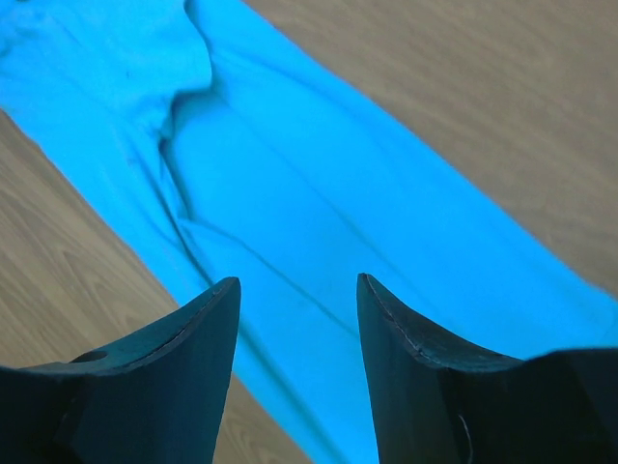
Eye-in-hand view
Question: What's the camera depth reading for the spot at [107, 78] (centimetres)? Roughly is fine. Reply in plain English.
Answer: About 34 centimetres from the camera.

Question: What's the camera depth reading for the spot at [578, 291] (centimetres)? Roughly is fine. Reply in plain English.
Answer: About 26 centimetres from the camera.

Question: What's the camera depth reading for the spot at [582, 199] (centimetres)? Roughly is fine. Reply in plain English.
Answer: About 27 centimetres from the camera.

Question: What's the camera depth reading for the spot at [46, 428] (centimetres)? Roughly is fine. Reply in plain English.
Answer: About 5 centimetres from the camera.

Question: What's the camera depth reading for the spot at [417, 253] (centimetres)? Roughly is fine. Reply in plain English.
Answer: About 29 centimetres from the camera.

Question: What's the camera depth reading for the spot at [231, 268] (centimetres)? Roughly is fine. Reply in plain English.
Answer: About 32 centimetres from the camera.

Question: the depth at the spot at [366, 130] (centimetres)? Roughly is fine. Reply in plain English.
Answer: 30 centimetres or so.

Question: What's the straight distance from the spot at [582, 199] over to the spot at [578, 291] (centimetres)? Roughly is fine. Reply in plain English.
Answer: Looks like 7 centimetres.

